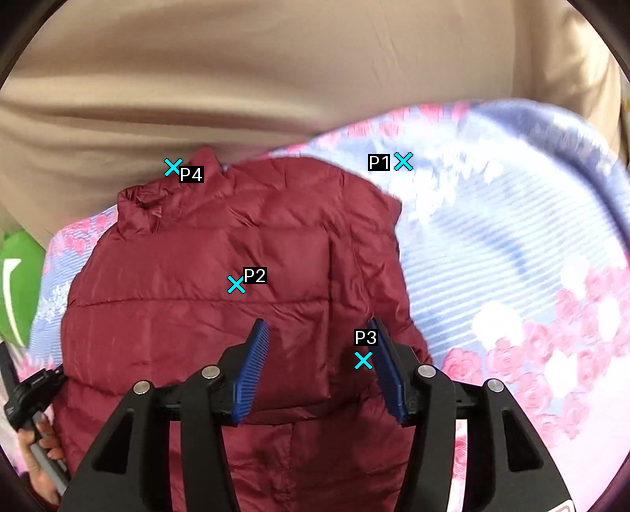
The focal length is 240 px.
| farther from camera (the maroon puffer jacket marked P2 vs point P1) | Point P1 |
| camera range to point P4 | 0.29 m |
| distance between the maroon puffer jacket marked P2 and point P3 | 0.12 m |
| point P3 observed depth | 0.15 m |
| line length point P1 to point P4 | 0.31 m |
